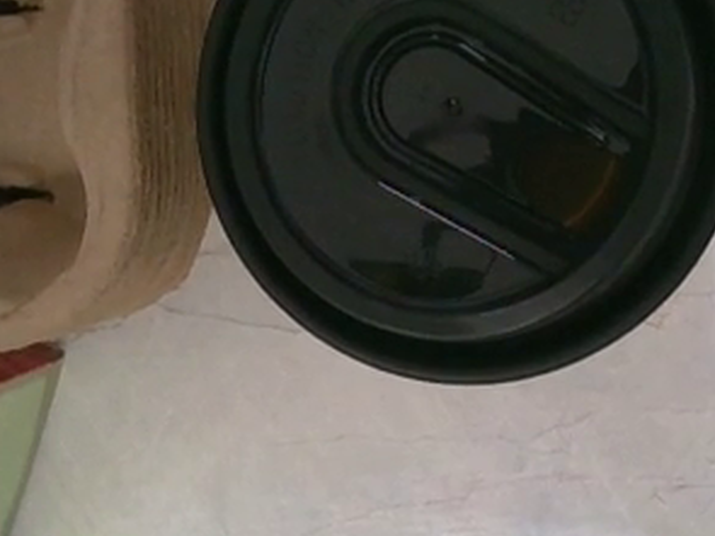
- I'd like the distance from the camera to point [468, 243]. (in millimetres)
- roughly 146 millimetres
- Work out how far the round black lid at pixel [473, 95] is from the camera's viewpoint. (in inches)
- roughly 5.7 inches
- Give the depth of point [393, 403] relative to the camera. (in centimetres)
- roughly 27.5 centimetres
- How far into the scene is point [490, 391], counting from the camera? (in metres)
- roughly 0.269 metres
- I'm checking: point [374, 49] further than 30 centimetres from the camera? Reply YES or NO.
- NO
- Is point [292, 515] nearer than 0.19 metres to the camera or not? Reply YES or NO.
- NO
